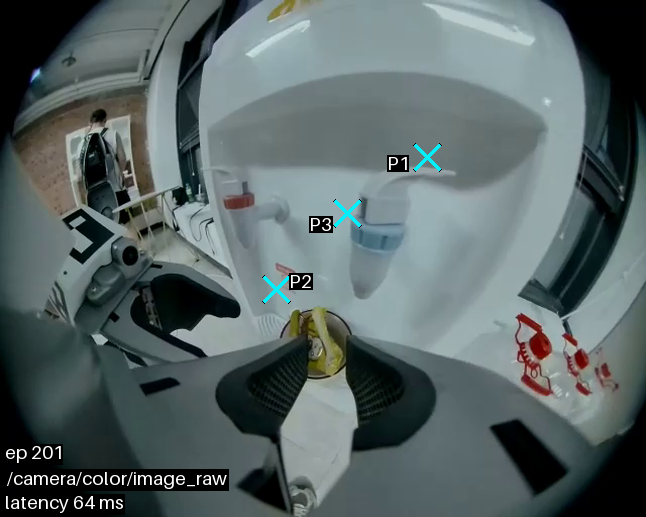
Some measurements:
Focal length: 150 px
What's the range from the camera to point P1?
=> 7.4 cm
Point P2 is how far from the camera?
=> 23.7 cm
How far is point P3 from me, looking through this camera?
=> 12.3 cm
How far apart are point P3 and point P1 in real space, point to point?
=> 7.2 cm
